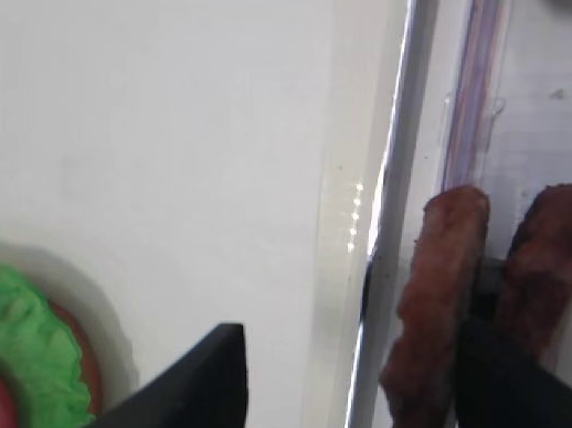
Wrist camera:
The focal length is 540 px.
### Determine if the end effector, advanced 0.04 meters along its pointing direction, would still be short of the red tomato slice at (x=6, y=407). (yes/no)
yes

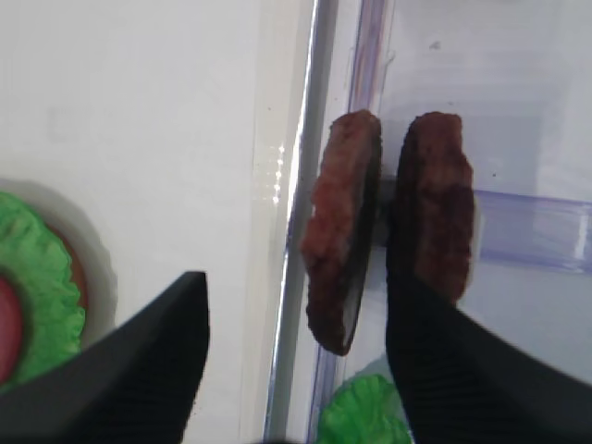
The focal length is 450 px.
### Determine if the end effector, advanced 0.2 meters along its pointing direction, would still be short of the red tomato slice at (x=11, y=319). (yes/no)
no

